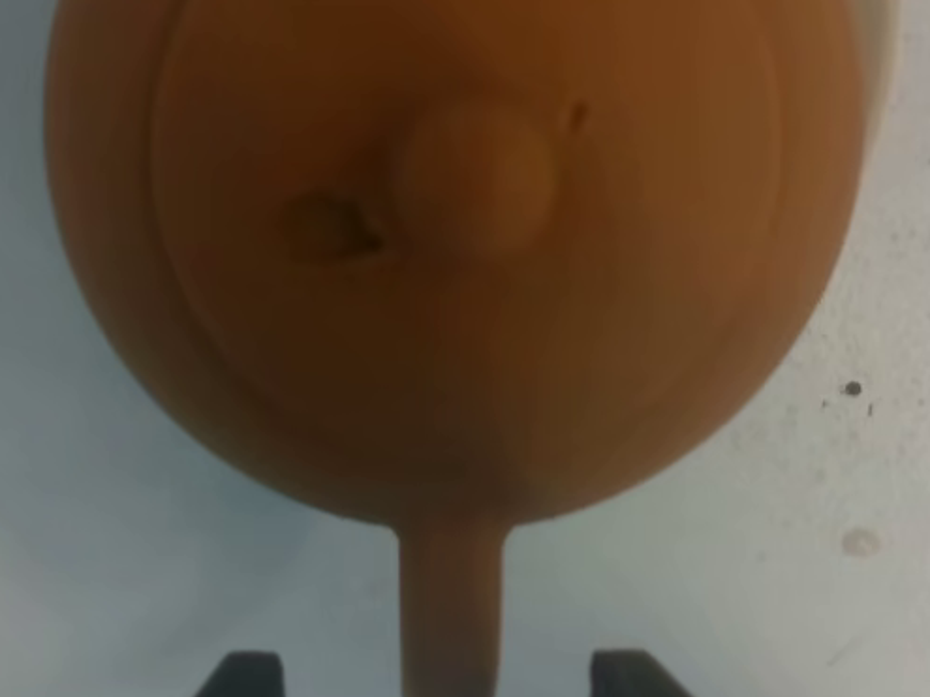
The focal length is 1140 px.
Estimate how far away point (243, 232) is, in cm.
10.8
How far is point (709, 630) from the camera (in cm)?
20.6
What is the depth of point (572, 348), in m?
0.110
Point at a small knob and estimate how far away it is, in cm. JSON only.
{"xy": [472, 164], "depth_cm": 10.2}
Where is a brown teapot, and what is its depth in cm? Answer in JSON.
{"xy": [451, 230], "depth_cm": 10.3}
